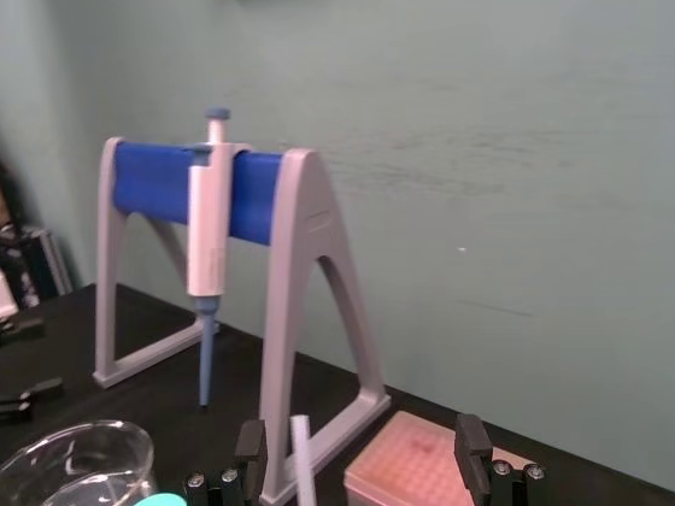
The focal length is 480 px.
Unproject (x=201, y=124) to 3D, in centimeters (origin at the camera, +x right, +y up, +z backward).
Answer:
(-27.7, 26.2, -97.2)

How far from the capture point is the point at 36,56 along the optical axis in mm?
1282

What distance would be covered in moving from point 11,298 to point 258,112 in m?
1.228

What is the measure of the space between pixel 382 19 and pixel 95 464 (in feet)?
2.071

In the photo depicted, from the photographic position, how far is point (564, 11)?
0.541 metres

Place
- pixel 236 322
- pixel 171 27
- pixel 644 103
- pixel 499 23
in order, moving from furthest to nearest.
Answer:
pixel 236 322 → pixel 171 27 → pixel 499 23 → pixel 644 103

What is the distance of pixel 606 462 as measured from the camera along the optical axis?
0.685 metres

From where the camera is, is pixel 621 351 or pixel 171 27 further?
pixel 171 27

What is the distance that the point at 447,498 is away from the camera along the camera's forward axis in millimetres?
318

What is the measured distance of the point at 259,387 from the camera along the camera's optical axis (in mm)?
529

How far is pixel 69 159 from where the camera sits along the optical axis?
136.8cm

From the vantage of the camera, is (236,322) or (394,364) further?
(236,322)

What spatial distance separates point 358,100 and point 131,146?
37.1cm

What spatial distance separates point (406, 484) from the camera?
1.080 feet

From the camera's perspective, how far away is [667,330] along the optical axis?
582mm

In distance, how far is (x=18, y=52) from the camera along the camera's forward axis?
1.335 meters

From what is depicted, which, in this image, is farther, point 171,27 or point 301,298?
point 171,27

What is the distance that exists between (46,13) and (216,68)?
24.77 inches

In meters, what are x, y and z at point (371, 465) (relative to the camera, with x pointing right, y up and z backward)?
(0.025, -0.157, -0.346)

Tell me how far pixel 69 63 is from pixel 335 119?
843 mm

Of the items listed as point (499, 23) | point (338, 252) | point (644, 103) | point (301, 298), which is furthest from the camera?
point (499, 23)

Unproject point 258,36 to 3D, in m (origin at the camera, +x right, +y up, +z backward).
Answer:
(-0.134, 0.367, -0.809)

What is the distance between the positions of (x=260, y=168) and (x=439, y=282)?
1.522 ft
